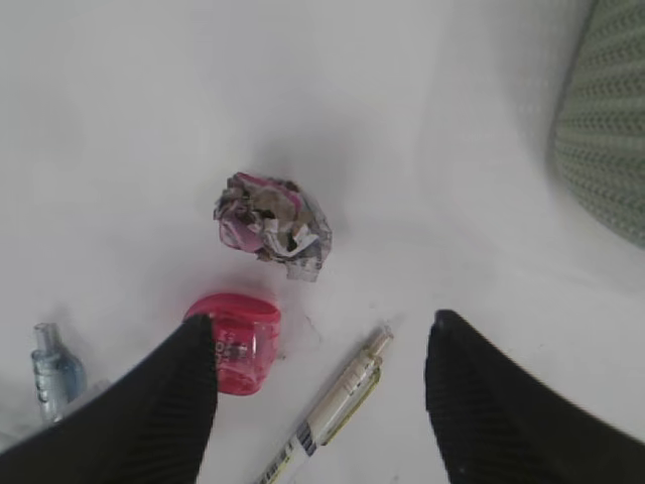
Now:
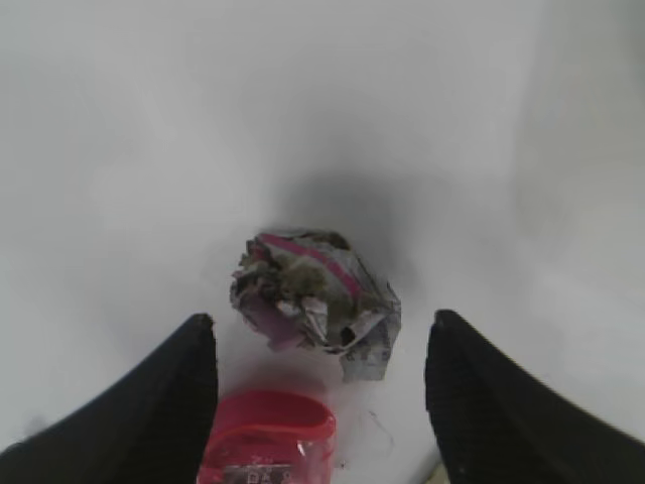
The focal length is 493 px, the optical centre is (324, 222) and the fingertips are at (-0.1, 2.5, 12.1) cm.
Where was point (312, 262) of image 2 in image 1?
[272, 187]
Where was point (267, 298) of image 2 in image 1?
[240, 218]
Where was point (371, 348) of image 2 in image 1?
[308, 259]
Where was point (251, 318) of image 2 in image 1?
[227, 226]
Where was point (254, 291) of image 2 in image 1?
[231, 209]
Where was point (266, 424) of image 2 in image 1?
[232, 308]
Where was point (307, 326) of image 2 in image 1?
[266, 243]
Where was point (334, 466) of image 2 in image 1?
[277, 355]
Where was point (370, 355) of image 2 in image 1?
[307, 264]
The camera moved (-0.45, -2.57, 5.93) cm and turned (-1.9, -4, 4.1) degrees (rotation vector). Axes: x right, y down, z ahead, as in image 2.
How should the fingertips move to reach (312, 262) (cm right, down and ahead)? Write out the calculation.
Match in image 1: (272, 187)
Lens distortion: small
Corrected for the turn = (272, 187) rotated by (1.9, 4, -4.1) degrees = (304, 173)
Parallax in y = 173 - 262 = -89 px
Pixels from centre = 173 - 222 = -49 px
Depth = (focal length × move down - pixels from centre × move ahead) / parallax = (493 × (-2.57) - (-49) × 5.93) / (-89) = (-1267.01 - (-290.57)) / (-89) = -976.44 / (-89) = 11.0 cm
Right of the camera = (x - centre x) × depth / focal length = (312 - 324) × 11.0 / 493 = -0.3 cm
Down from the camera = (y - centre y) × depth / focal length = (262 - 222) × 11.0 / 493 = 0.9 cm
Offset = (right, down, depth) - fingertips = (-0.3, 0.9, 11.0) - (-0.1, 2.5, 12.1) = (-0.2, -1.6, -1.1) cm
Is that point where the fingertips would close? no
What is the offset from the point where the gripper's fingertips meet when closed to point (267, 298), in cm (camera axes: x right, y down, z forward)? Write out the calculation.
Match in image 1: (240, 218)
Lens distortion: small
Corrected for the turn = (240, 218) rotated by (1.9, 4, -4.1) degrees = (274, 207)
Parallax in y = 207 - 298 = -91 px
Pixels from centre = 207 - 222 = -15 px
Depth = (focal length × move down - pixels from centre × move ahead) / parallax = (493 × (-2.57) - (-15) × 5.93) / (-91) = (-1267.01 - (-88.95)) / (-91) = -1178.06 / (-91) = 12.9 cm
Right of the camera = (x - centre x) × depth / focal length = (267 - 324) × 12.9 / 493 = -1.5 cm
Down from the camera = (y - centre y) × depth / focal length = (298 - 222) × 12.9 / 493 = 2.0 cm
Offset = (right, down, depth) - fingertips = (-1.5, 2.0, 12.9) - (-0.1, 2.5, 12.1) = (-1.4, -0.5, 0.8) cm
Is that point where the fingertips would close? maybe
